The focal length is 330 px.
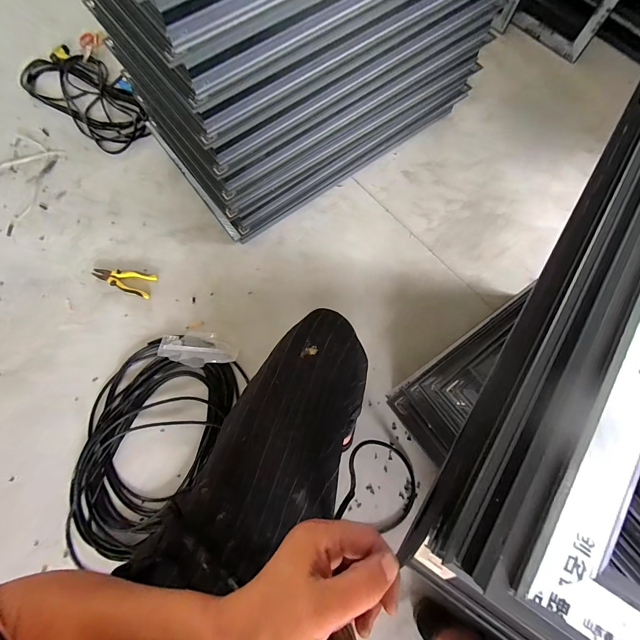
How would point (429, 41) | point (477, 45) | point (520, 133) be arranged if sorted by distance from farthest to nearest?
point (520, 133), point (477, 45), point (429, 41)

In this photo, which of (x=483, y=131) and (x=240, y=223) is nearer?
(x=240, y=223)

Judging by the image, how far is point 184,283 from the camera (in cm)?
99.3

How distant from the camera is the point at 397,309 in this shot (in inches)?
37.69

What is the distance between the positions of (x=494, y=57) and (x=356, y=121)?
74.5 centimetres

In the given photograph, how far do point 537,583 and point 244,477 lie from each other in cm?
28.4

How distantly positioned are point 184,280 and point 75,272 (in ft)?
1.10

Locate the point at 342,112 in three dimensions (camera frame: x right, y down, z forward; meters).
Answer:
(0.059, -0.536, 0.858)

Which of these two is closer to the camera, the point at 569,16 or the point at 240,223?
the point at 240,223

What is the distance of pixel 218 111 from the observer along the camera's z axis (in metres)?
0.63

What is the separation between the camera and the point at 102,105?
3.855 feet

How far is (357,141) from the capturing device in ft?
3.30

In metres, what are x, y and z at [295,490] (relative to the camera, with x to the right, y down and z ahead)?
(-0.028, 0.195, 0.381)

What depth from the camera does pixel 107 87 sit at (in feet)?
3.89

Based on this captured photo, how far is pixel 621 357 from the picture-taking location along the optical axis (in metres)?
0.20

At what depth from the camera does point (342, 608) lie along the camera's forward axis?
202mm

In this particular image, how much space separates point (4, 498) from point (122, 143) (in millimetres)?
1095

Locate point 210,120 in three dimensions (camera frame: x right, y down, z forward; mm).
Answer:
(-207, -377, 627)

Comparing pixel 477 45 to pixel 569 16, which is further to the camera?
pixel 569 16

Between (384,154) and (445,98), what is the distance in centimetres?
25.1

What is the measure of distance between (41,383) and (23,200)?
24.60 inches

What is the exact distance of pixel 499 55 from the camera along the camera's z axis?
1230mm

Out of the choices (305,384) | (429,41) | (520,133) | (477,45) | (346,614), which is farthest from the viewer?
(520,133)
